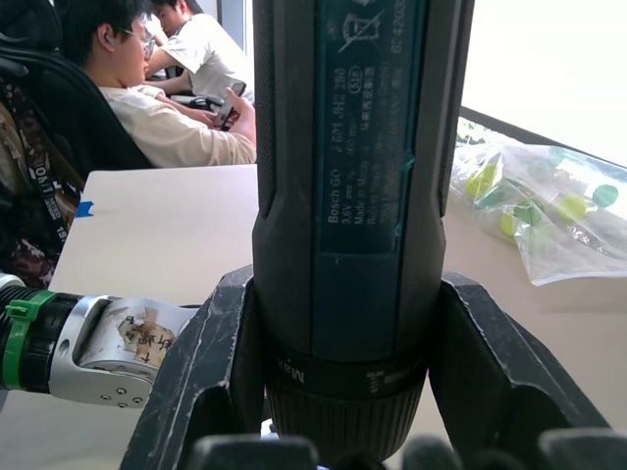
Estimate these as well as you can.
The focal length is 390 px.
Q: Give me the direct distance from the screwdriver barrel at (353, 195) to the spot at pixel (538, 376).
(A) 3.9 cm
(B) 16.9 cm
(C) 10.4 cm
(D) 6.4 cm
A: A
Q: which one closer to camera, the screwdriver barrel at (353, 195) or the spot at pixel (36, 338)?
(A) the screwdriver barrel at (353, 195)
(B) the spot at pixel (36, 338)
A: A
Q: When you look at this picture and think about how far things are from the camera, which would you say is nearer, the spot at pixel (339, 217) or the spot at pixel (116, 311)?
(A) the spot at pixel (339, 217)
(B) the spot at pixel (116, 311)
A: A
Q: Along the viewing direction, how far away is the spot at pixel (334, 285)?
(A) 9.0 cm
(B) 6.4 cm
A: B
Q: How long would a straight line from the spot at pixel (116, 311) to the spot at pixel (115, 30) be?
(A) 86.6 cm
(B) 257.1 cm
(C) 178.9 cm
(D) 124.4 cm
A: A
